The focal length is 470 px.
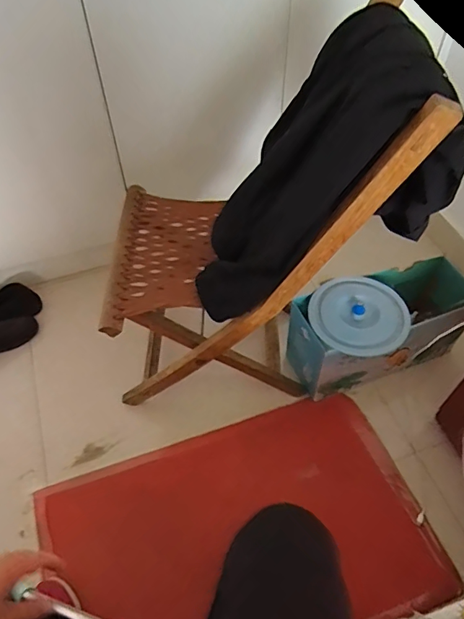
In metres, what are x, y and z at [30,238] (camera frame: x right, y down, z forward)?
(-0.546, -0.192, 1.269)

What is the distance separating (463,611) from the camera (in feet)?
2.277

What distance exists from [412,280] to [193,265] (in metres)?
0.561

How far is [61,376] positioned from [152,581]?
0.536 metres

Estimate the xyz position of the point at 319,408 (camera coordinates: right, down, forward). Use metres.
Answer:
(0.210, 0.237, 1.135)

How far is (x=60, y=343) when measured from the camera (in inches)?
50.65

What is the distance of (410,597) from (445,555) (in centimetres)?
11.2

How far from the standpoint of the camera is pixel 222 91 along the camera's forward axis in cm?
109.5

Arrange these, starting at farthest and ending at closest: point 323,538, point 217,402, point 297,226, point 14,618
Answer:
point 217,402 → point 297,226 → point 323,538 → point 14,618

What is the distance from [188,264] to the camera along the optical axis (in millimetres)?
915

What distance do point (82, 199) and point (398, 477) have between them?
1.037 meters

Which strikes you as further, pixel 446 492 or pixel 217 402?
pixel 217 402

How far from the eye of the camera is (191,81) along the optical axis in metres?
1.062

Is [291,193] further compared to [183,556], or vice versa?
[183,556]

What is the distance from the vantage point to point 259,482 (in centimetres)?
105.1

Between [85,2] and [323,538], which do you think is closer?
[323,538]

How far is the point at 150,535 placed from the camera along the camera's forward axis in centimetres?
101.6

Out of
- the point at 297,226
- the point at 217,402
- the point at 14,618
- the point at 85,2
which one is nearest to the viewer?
the point at 14,618

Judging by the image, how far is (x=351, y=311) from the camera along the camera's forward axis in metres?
1.017

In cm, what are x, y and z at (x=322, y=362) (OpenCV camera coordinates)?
(19.5, 11.4, 102.7)

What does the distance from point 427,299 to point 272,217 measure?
0.632 m

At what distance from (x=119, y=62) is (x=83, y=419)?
80.0cm

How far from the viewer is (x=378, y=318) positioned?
3.321 ft
